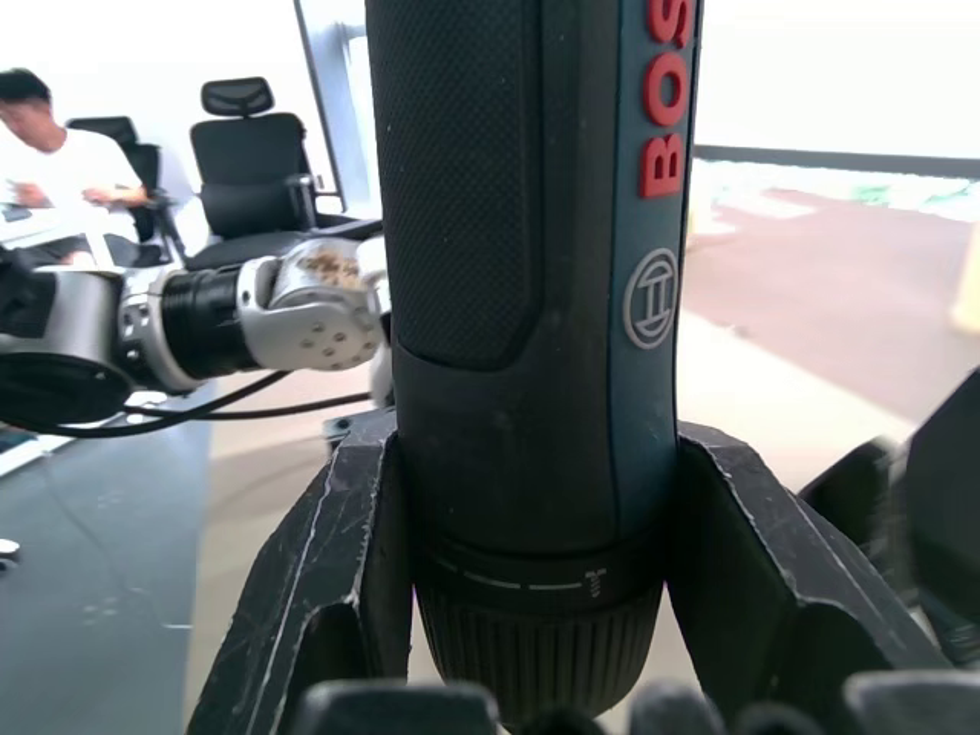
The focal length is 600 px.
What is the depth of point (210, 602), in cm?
27.1
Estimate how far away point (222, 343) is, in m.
0.30
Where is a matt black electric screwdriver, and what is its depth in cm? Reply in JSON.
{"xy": [532, 118], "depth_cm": 5.7}
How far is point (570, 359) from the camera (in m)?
0.06
